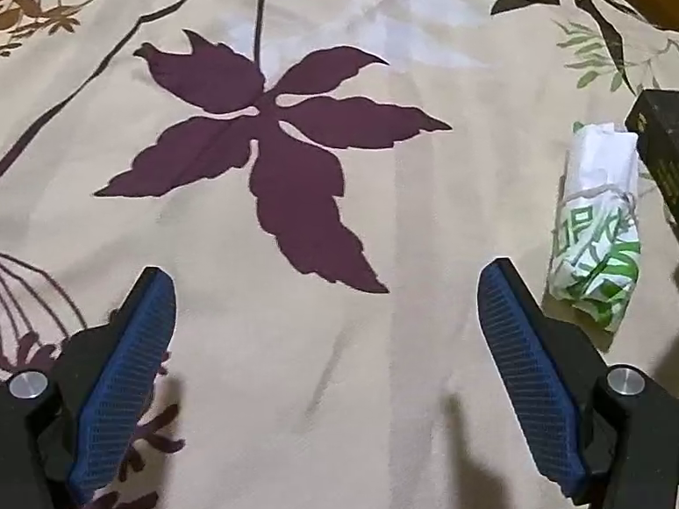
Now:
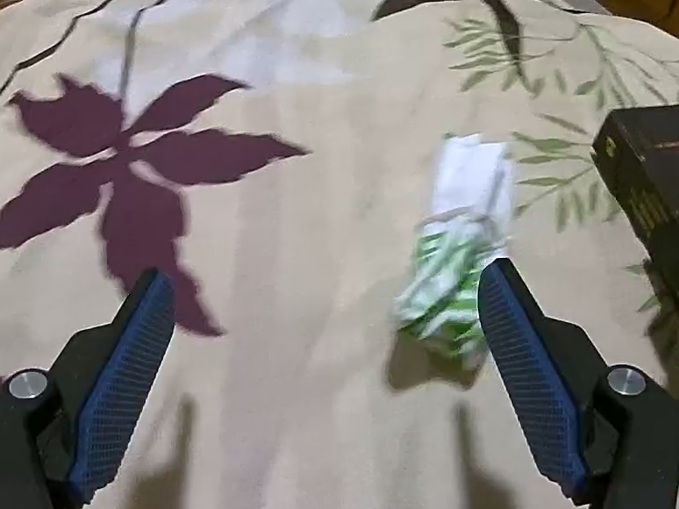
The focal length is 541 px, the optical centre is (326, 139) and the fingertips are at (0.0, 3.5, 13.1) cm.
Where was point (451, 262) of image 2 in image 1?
[606, 230]
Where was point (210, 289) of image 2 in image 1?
[369, 248]
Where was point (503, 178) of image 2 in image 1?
[632, 165]
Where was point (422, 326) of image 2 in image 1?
[585, 286]
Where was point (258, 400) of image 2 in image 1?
[424, 357]
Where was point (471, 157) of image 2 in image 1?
[608, 142]
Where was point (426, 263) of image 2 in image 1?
[583, 231]
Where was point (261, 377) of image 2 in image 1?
[425, 337]
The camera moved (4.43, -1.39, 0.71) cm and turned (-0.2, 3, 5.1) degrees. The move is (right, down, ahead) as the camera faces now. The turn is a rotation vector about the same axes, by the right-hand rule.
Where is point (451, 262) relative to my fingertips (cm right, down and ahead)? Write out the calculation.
Same point in image 1: (606, 230)
Lens distortion: too large to triangulate
Depth by eye ≈ 14.3 cm
Right of the camera ≈ 3.4 cm
Down from the camera ≈ 3.4 cm
Offset = (right, down, depth) − fingertips = (3.4, 3.4, 14.3) − (0.0, 3.5, 13.1) = (3.4, -0.1, 1.2) cm
Between the fingers? maybe
